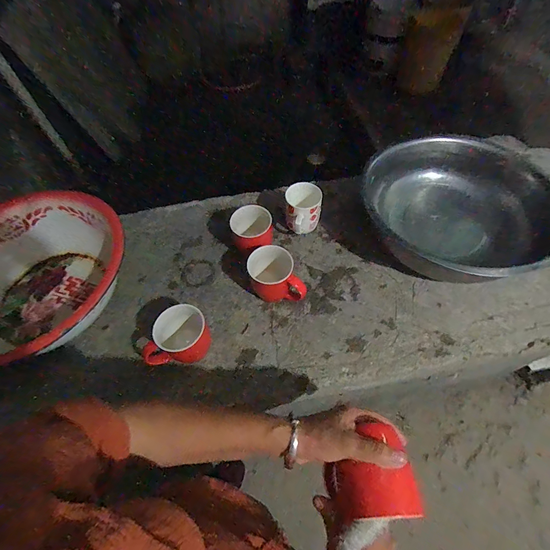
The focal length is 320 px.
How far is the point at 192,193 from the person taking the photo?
766mm

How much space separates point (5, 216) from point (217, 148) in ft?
1.481

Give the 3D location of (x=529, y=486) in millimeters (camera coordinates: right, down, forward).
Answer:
(822, 684, 1030)

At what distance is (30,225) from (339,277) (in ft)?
2.194

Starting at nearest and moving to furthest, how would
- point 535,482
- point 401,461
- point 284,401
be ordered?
1. point 401,461
2. point 284,401
3. point 535,482

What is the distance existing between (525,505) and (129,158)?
58.86 inches

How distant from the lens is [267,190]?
2.608 ft

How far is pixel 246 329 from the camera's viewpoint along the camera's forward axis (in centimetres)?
58.3

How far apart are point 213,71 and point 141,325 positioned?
1.646 feet

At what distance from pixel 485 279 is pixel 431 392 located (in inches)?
27.75

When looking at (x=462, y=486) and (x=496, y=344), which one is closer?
(x=496, y=344)

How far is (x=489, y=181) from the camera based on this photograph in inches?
26.23

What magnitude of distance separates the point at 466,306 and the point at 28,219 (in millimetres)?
893

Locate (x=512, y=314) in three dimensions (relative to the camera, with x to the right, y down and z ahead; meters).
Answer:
(0.419, 0.070, 0.563)

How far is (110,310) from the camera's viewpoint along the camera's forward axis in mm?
626

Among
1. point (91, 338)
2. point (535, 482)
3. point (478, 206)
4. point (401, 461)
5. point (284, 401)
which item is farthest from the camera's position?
point (535, 482)

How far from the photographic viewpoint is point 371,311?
1.925ft

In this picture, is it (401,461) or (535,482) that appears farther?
(535,482)

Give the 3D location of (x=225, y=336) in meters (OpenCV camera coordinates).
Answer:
(-0.090, 0.111, 0.578)

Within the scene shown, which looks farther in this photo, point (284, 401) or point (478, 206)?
point (478, 206)

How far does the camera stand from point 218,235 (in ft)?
2.333

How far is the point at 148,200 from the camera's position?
733mm

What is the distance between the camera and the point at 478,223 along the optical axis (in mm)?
641
